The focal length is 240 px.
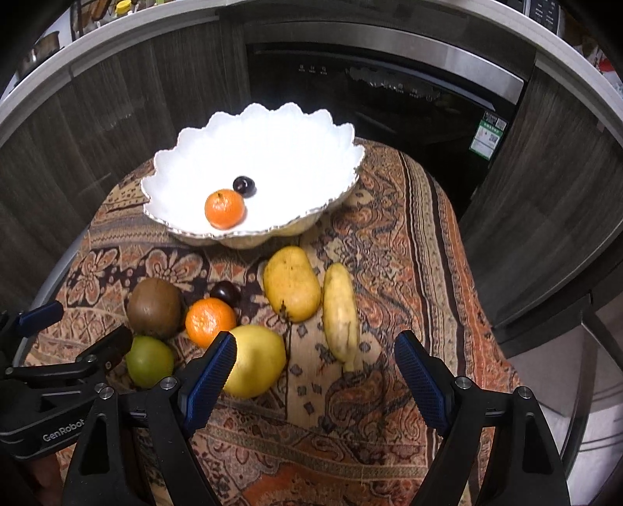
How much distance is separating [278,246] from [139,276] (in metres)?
0.18

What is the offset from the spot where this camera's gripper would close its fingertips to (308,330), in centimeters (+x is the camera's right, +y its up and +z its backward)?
(-0.7, -1.9, -8.2)

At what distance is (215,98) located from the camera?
460 millimetres

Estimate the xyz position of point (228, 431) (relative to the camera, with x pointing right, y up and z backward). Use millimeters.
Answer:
(-73, -137, -158)

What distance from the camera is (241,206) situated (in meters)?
0.26

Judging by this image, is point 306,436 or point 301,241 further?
point 301,241

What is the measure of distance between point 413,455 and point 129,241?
41.6 centimetres

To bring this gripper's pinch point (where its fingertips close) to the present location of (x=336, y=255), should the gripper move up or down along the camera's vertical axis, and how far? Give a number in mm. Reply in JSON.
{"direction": "up", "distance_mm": 50}

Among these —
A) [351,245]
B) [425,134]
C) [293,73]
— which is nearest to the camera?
[351,245]

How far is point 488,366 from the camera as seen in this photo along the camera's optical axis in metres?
0.18

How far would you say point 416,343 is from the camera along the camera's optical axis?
0.10 m

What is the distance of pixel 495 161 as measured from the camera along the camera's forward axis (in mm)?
304

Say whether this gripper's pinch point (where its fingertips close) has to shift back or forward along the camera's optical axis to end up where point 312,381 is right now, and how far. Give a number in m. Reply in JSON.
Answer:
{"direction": "forward", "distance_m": 0.057}

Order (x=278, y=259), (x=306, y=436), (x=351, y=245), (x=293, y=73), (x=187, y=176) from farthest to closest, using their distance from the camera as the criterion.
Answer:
(x=293, y=73)
(x=187, y=176)
(x=351, y=245)
(x=278, y=259)
(x=306, y=436)

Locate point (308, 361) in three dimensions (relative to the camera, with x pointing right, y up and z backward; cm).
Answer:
(-0.6, -8.0, -19.5)

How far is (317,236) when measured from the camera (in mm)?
267

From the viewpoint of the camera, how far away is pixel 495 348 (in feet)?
0.63

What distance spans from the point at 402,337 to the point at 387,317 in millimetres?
113

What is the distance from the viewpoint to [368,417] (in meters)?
0.17

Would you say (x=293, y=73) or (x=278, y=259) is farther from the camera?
(x=293, y=73)

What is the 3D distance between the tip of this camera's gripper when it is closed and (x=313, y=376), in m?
0.08

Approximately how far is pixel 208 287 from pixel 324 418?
170 mm

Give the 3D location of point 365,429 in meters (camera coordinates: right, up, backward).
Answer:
(0.041, -0.133, -0.163)

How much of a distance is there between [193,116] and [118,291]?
0.46m

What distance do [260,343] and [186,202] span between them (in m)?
0.23

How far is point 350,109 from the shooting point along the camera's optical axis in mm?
412

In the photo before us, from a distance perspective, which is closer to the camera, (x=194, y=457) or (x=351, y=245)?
(x=194, y=457)
